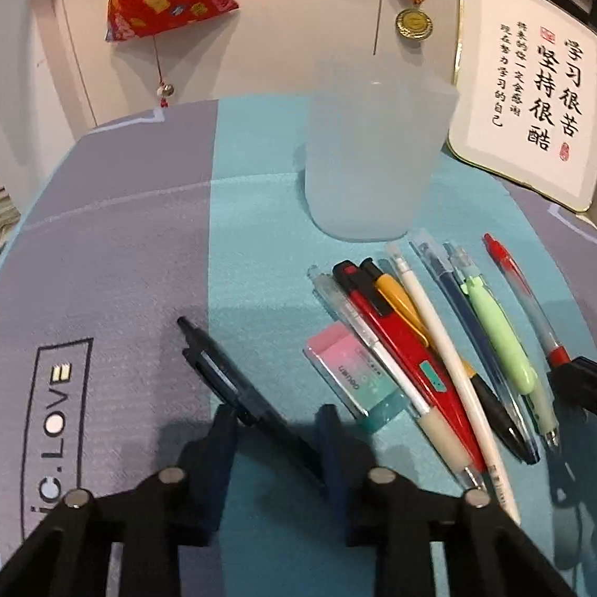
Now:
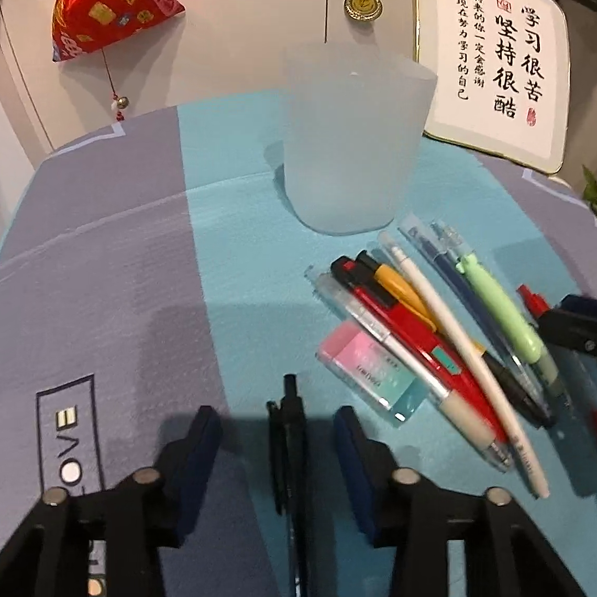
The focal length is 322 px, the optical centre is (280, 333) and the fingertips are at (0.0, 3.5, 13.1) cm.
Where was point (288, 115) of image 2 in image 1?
[311, 120]
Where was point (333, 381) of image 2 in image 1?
[315, 378]
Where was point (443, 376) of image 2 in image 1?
[427, 392]
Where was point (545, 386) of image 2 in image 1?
[535, 421]
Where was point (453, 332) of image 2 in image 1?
[444, 350]
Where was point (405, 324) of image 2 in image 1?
[396, 335]
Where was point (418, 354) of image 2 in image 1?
[404, 366]
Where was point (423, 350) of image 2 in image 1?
[411, 362]
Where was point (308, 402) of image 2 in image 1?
[288, 394]
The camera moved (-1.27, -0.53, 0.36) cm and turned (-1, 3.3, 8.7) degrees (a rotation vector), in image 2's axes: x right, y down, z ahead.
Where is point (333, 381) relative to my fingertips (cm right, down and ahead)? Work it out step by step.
Same point in image 1: (315, 378)
Lens distortion: small
Without the rotation = (315, 378) rotated by (1, -3.3, -8.7) degrees = (302, 368)
Shift in x = 302 − 333 = -31 px
Pixels from centre = 302 − 280 = 22 px
Depth = (focal length × move right − pixels from centre × move ahead) ÷ shift = (322 × (-1.27) − 22 × 0.36) ÷ (-31) = (-408.94 − 7.92) ÷ (-31) = -416.86 ÷ (-31) = 13.4 cm
Right of the camera = (x − centre x) × depth ÷ focal length = (333 − 280) × 13.4 ÷ 322 = 2.2 cm
Down from the camera = (y − centre y) × depth ÷ focal length = (381 − 333) × 13.4 ÷ 322 = 2.0 cm
From the fingertips = (right, down, depth) − fingertips = (2.2, 2.0, 13.4) − (0.0, 3.5, 13.1) = (2.2, -1.5, 0.3) cm
Would closing now pinch that exact spot? maybe
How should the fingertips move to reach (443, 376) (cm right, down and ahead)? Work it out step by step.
Same point in image 1: (427, 392)
Lens distortion: too large to triangulate
Estimated depth ≈ 12.7 cm
Right of the camera ≈ 7.1 cm
Down from the camera ≈ 1.9 cm
From the fingertips = (right, down, depth) − fingertips = (7.1, 1.9, 12.7) − (0.0, 3.5, 13.1) = (7.1, -1.6, -0.4) cm
Would closing now pinch that exact spot? no
